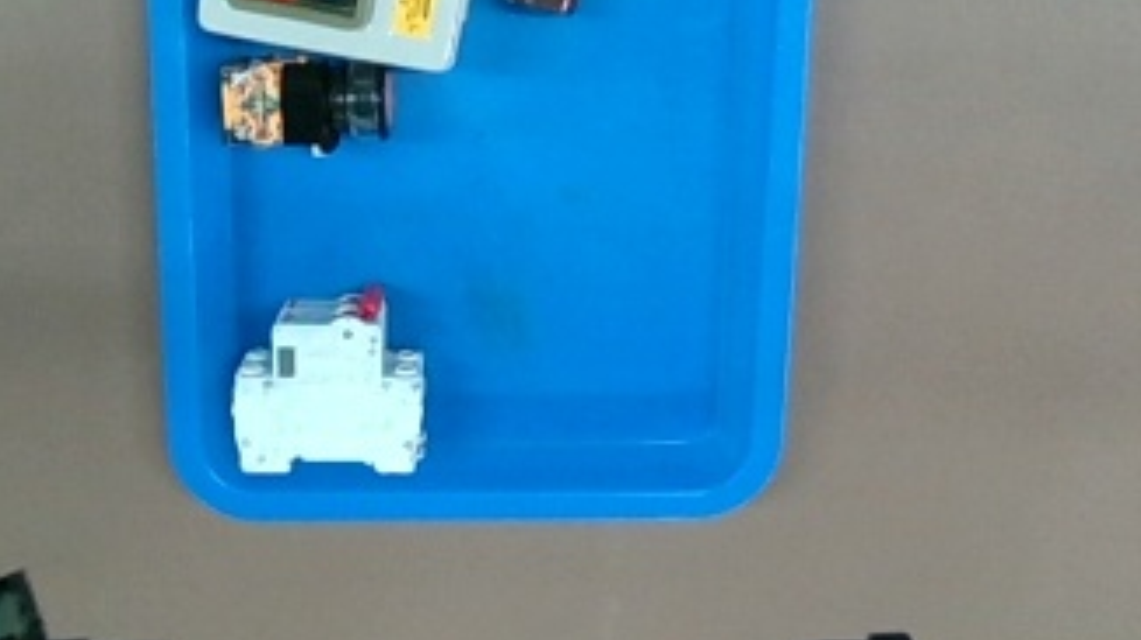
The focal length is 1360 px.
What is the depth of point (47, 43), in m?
0.559
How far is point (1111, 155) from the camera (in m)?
0.600
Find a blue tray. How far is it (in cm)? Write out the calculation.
Position in the image: (572, 218)
Edge pixels: (155, 117), (803, 117)
Apparent size = 803 − 155 = 648 px
Actual size ≈ 26.2 cm
Distance from the camera = focal length × actual size ÷ apparent size = 1360 × 26.2 ÷ 648 = 55.0 cm
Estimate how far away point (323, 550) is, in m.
0.622
